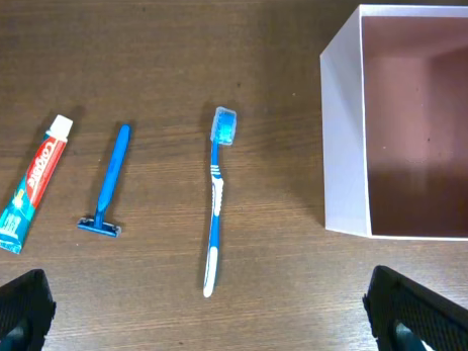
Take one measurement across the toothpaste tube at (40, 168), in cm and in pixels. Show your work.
Physical size: about 14.2 cm
Opposite edges: (1, 247), (66, 118)
Apparent size = sqrt((66 - 1)^2 + (247 - 118)^2) = 144 px
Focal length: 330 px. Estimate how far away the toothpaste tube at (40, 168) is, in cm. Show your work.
Depth = focal length * physical size / apparent size = 330 * 14.2 / 144 = 32.5 cm
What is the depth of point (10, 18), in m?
0.361
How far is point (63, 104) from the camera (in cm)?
35.0
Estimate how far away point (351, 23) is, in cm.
28.0
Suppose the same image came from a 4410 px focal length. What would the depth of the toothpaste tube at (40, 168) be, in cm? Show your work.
Depth = focal length * physical size / apparent size = 4410 * 14.2 / 144 = 434.9 cm
